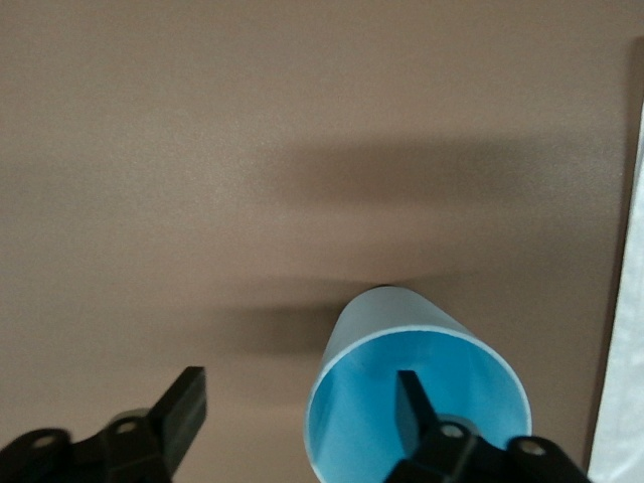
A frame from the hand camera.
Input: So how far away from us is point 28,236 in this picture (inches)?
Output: 8.2
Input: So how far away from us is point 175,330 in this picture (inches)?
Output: 8.5
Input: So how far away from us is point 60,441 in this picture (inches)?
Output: 4.0
